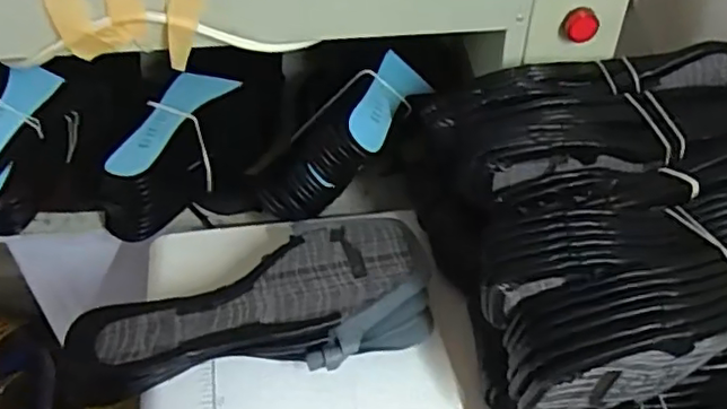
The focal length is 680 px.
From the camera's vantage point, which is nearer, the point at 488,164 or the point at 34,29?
the point at 488,164

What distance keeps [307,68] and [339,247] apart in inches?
13.68

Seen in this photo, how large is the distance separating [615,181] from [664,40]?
0.793ft

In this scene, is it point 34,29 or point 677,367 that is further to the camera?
point 34,29

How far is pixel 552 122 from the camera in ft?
1.70

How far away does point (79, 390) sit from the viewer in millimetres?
511

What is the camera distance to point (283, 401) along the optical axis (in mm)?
540

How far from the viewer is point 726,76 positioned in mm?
579

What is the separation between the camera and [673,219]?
0.49 meters

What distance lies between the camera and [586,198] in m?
0.49

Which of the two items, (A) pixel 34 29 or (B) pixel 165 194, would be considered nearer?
(A) pixel 34 29

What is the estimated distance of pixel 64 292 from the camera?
0.83 m

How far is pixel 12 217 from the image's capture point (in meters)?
0.69

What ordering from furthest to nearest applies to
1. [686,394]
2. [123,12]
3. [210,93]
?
1. [210,93]
2. [123,12]
3. [686,394]

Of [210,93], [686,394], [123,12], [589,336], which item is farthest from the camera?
[210,93]

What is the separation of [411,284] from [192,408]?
0.20m

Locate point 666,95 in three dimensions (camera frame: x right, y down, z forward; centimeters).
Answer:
(25.6, -9.2, 57.7)

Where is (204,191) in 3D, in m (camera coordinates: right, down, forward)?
(-0.170, -0.014, 0.734)

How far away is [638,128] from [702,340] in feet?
0.57

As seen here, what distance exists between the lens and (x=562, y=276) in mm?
439

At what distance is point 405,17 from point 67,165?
0.41 meters

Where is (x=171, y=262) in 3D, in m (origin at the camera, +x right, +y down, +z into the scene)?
(-0.178, 0.054, 0.633)

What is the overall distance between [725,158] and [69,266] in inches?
27.14
